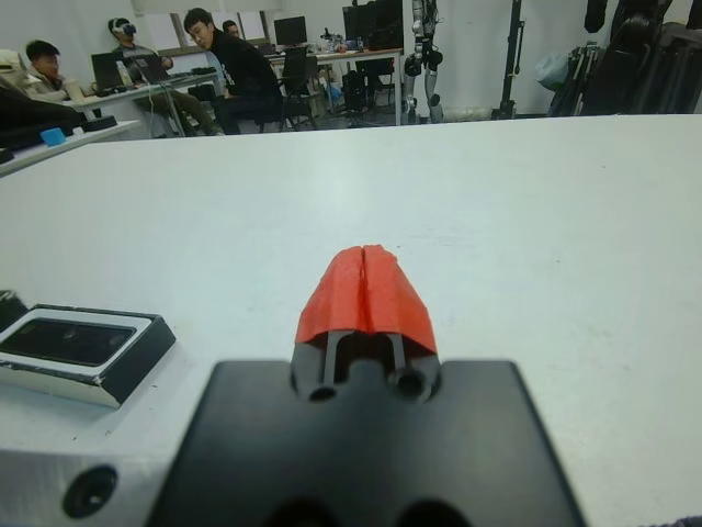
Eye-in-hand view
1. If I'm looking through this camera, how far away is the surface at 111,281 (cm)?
Roughly 27.3 cm.
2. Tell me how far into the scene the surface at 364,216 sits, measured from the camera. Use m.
The depth is 0.332 m.
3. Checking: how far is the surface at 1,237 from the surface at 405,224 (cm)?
It comes to 48.2 cm.
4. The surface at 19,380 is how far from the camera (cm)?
17.9 cm or so.
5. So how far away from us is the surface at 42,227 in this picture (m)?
It's roughly 0.393 m from the lens.
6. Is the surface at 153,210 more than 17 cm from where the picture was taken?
yes
